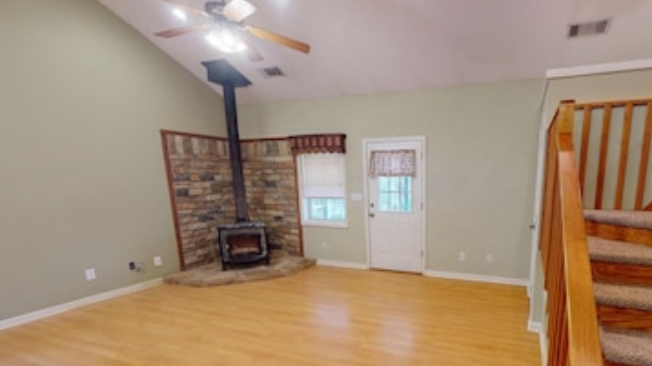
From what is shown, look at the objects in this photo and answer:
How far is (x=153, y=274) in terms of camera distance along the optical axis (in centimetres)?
504

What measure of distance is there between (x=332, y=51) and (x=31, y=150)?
3.12 m

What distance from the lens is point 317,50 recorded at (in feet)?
14.2

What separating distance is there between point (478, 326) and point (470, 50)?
114 inches

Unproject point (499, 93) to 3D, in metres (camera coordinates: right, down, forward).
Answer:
(2.15, -1.08, 3.74)

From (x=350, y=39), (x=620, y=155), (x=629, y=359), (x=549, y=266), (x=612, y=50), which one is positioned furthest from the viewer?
(x=350, y=39)

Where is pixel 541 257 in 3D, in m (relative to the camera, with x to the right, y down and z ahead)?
(1.80, 0.60, 2.29)

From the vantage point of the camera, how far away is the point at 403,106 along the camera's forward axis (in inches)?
177

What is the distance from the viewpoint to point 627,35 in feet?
8.74

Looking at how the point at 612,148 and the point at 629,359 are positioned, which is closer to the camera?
the point at 629,359

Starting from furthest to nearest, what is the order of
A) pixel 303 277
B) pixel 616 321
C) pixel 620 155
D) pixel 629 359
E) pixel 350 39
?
1. pixel 303 277
2. pixel 350 39
3. pixel 620 155
4. pixel 616 321
5. pixel 629 359

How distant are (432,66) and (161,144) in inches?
141

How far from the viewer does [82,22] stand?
4.78 metres

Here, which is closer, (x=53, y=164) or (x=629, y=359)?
(x=629, y=359)

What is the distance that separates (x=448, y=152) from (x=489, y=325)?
2.27 metres

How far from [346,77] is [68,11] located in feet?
9.24

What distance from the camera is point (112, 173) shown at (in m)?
4.82

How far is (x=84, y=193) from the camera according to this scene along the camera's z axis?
4628 mm

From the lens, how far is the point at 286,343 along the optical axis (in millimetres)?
2906

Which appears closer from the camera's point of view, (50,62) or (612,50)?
(612,50)

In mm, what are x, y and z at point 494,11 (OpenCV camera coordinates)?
(1629, -1583, 3028)

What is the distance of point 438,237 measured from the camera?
4.25 m

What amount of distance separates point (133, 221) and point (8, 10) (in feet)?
7.13
